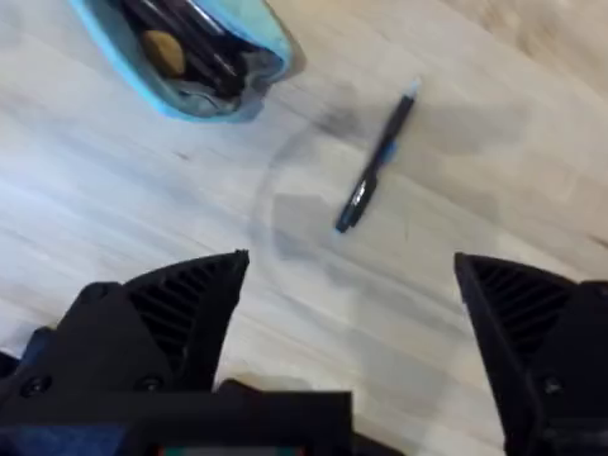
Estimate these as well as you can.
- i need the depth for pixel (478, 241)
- 40.4 cm
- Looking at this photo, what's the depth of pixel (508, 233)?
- 40.1 cm
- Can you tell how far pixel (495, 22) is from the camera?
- 36.2 cm
